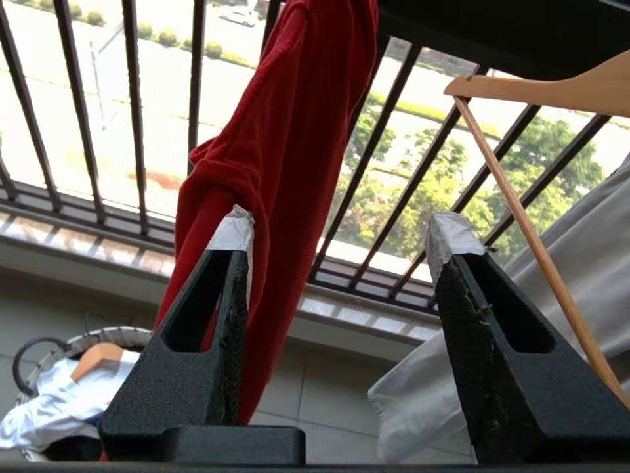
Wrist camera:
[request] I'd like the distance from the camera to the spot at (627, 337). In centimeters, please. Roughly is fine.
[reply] 40 centimeters or so.
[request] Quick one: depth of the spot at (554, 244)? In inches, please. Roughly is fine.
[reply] The camera is 21 inches from the spot at (554, 244).
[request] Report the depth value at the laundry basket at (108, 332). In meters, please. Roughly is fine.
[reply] Estimated at 1.02 meters.
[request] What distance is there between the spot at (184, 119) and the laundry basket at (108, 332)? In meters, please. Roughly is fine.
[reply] Looks like 0.54 meters.
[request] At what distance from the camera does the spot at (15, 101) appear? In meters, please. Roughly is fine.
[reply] 1.03 meters from the camera.
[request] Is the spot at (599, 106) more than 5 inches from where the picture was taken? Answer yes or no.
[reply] yes
